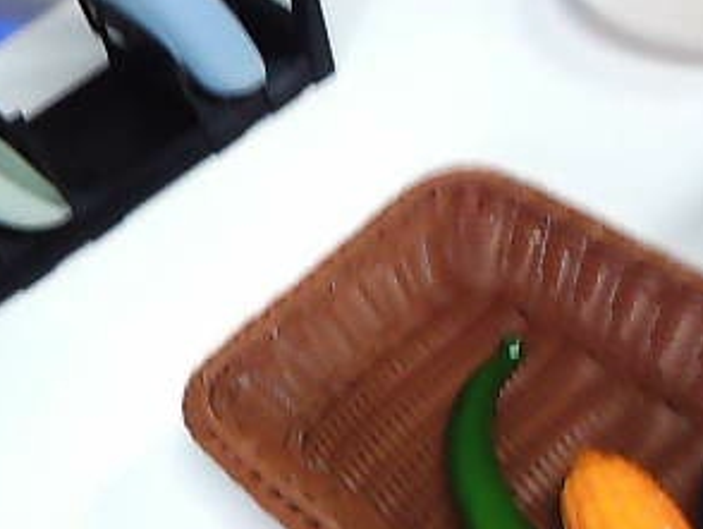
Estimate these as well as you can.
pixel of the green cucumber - (503,525)
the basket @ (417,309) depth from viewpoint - 54 cm
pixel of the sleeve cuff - Not in this picture
